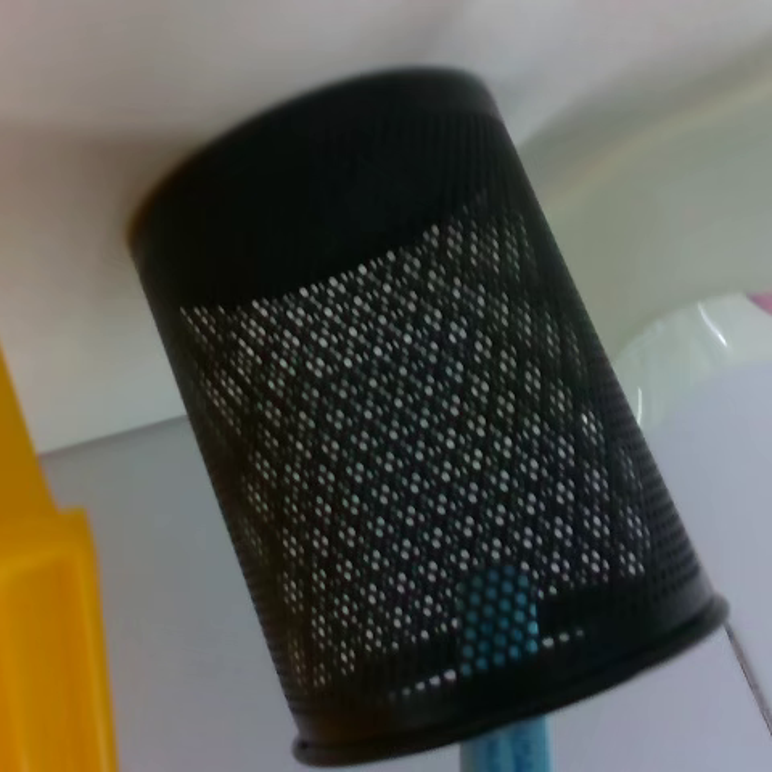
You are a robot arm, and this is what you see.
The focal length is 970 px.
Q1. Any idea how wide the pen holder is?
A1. 7.5 cm.

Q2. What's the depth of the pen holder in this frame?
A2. 15.7 cm.

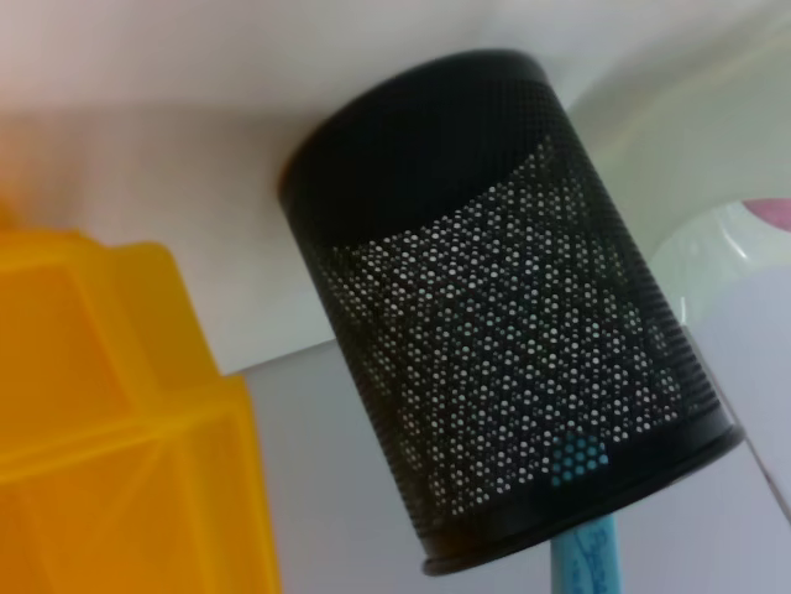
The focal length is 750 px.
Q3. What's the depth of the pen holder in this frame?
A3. 15.9 cm.

